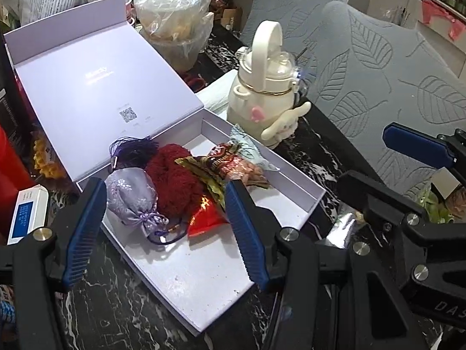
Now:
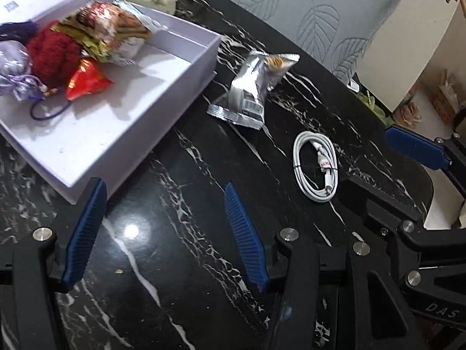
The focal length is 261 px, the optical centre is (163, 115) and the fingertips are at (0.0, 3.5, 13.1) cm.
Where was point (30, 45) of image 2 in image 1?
[150, 168]
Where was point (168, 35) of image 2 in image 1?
[279, 175]
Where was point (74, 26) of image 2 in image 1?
[202, 168]
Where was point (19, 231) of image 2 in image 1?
[131, 338]
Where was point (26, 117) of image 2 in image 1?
[141, 237]
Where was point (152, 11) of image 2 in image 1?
[268, 151]
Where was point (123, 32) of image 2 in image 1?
[248, 184]
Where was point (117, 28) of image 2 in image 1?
[246, 183]
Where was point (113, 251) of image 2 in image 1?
out of view
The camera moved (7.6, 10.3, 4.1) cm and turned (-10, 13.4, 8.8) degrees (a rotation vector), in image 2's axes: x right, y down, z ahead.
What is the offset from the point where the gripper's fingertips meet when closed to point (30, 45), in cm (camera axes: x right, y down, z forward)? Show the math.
Same point in image 1: (150, 168)
Lens distortion: too large to triangulate
Estimated depth ~ 27.4 cm
Right of the camera ~ -15.7 cm
Down from the camera ~ -8.3 cm
Offset = (right, down, depth) - fingertips = (-15.7, -8.3, 27.4) - (0.0, 3.5, 13.1) = (-15.7, -11.8, 14.3) cm
Is that point where the fingertips would close? no
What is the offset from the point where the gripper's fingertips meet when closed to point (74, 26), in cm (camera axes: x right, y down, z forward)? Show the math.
Same point in image 1: (202, 168)
Lens distortion: too large to triangulate
Estimated depth ~ 25.8 cm
Right of the camera ~ -9.5 cm
Down from the camera ~ -9.6 cm
Offset = (right, down, depth) - fingertips = (-9.5, -9.6, 25.8) - (0.0, 3.5, 13.1) = (-9.5, -13.1, 12.7) cm
Is that point where the fingertips would close? no
